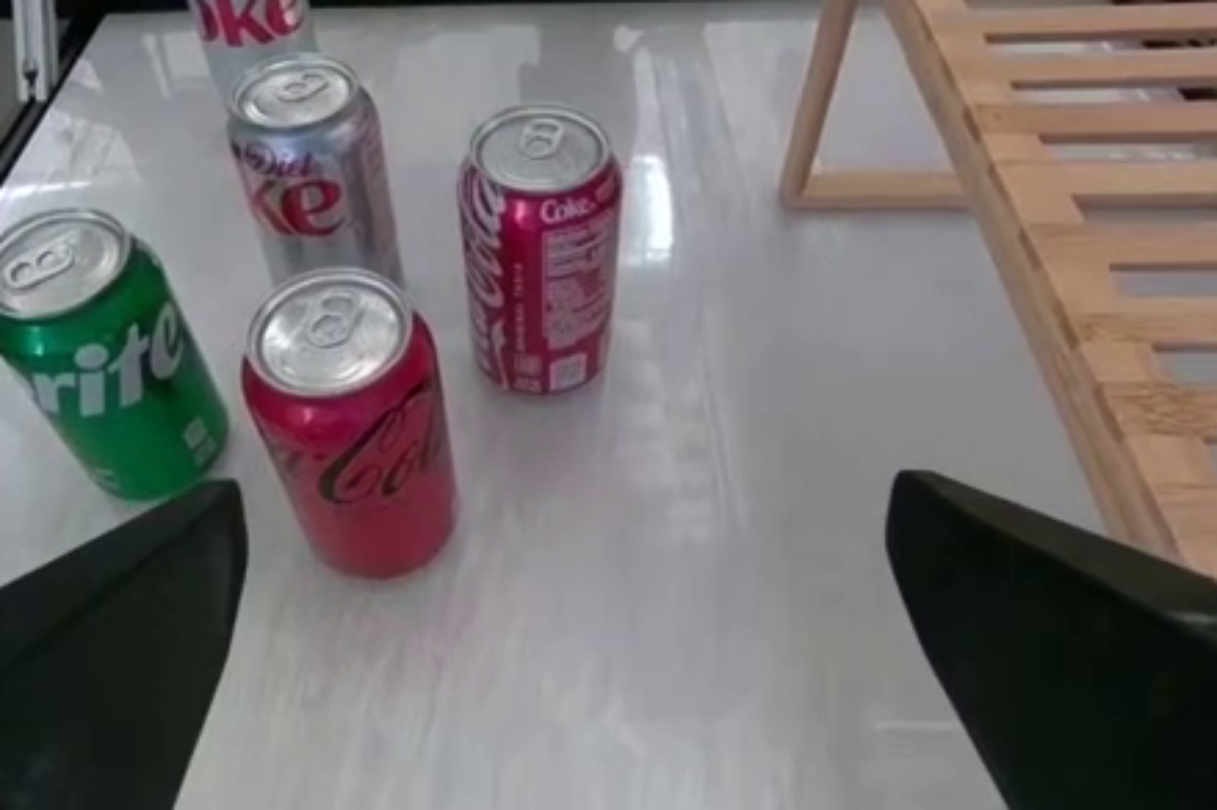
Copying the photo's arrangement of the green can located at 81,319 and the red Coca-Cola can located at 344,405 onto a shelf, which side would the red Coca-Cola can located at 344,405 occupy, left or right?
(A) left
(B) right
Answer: (B) right
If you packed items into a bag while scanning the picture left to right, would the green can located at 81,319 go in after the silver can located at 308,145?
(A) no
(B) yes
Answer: (A) no
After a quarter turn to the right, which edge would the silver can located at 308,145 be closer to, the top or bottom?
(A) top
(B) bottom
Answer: (A) top
